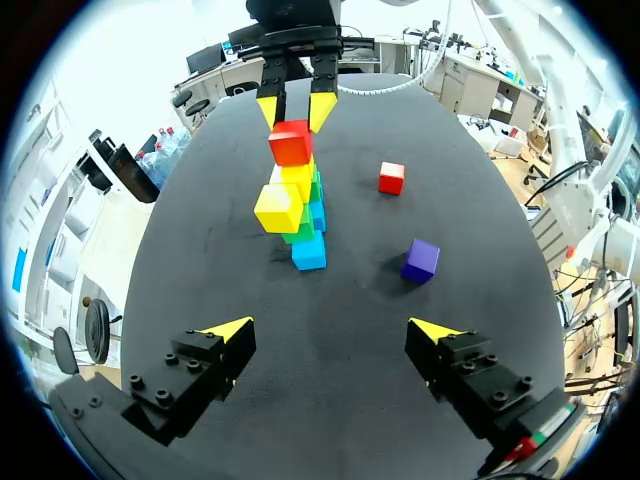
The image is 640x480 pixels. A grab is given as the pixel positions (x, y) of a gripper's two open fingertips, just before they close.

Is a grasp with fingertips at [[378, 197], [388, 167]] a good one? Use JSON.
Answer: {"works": true}

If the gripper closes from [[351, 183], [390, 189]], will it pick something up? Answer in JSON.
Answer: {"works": false, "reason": "finger_hits_object"}

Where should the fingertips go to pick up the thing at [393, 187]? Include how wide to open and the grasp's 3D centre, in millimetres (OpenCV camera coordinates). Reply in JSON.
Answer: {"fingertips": [[372, 179], [409, 187]], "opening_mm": 52, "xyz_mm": [82, -83, 268]}

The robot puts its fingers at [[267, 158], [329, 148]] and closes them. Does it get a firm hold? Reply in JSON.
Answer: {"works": true}

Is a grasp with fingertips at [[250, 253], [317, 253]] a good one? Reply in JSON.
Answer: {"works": false, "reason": "misses"}

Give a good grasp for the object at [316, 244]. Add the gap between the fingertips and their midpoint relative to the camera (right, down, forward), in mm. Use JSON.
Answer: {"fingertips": [[255, 169], [343, 152]], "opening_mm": 83, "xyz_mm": [-28, -76, 178]}

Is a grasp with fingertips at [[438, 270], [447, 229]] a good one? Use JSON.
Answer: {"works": false, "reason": "finger_hits_object"}

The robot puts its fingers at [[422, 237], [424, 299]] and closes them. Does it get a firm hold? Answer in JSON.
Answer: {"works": true}

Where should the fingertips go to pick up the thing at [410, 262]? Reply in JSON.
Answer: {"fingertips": [[395, 256], [439, 273]]}

